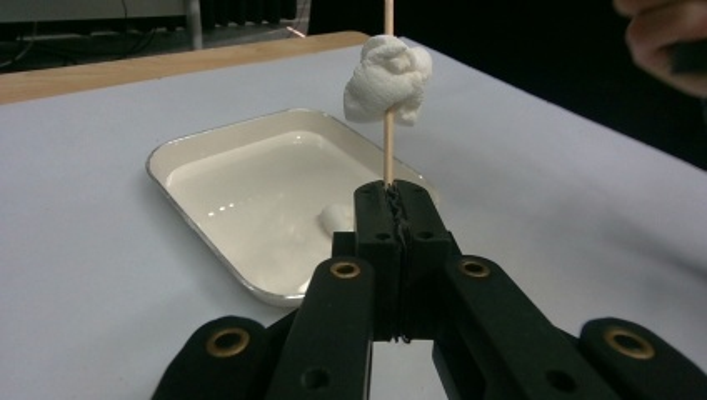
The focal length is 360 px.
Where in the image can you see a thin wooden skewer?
(387, 150)

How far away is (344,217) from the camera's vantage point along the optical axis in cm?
23.7

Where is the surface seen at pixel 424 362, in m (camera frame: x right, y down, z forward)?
(0.035, 0.080, 0.178)

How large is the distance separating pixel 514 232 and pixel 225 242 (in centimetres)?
20.2

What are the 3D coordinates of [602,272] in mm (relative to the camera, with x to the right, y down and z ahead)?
(176, 51, 253)

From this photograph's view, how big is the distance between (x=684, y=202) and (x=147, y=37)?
2120 mm

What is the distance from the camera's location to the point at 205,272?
0.633 feet

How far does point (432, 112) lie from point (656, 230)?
230 mm

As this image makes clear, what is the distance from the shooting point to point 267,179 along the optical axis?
0.258 meters

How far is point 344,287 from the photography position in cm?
6.8

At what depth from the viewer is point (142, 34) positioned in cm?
179.0

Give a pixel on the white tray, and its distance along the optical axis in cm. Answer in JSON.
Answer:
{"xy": [252, 175], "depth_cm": 25.7}

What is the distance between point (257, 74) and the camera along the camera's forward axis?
0.386m

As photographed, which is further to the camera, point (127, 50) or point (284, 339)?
point (127, 50)

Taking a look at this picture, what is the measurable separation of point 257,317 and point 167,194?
88 mm

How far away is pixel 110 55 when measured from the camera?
158.5 cm

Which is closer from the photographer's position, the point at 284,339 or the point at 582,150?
the point at 284,339

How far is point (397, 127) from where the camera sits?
357 millimetres

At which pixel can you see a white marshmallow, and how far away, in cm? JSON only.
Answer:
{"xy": [387, 79], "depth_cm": 13.4}

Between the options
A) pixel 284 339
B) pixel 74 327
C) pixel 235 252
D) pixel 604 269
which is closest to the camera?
pixel 284 339
